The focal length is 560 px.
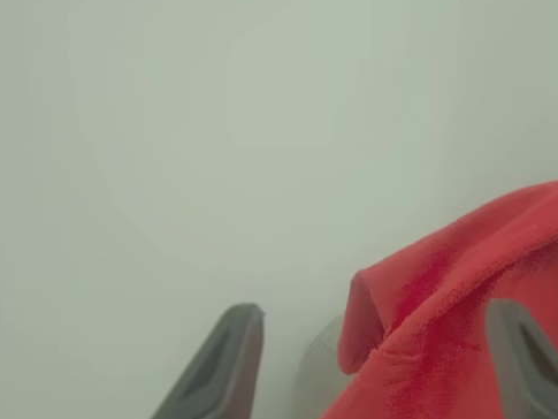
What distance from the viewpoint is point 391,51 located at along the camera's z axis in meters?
0.797

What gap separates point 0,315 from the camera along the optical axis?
1.857 feet

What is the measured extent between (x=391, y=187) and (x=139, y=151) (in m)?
0.394

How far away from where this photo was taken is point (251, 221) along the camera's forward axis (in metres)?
0.717

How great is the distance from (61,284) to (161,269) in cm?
10.4

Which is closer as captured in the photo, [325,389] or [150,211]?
[325,389]

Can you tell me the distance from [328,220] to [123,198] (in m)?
0.288

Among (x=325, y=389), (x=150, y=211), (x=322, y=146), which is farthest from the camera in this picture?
(x=322, y=146)

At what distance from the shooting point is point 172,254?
66.3 cm

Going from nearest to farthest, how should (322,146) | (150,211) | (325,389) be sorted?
(325,389) < (150,211) < (322,146)

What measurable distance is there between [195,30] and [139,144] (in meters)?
0.133

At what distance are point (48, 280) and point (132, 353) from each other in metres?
0.128

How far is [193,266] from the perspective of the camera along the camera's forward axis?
0.681 meters

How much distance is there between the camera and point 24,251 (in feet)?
1.872

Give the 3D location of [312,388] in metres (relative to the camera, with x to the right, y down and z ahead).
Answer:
(0.036, 0.192, 0.590)

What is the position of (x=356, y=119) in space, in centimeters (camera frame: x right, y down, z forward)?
(10.9, -12.5, 78.8)

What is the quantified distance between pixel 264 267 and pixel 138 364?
19.2 centimetres

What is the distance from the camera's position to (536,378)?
76 millimetres

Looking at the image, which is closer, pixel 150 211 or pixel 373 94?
pixel 150 211

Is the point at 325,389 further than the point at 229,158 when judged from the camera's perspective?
No

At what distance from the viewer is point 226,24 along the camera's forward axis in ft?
2.137

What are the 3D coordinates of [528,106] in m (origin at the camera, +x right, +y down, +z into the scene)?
(0.481, -0.203, 1.042)

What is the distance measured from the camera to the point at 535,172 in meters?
1.112
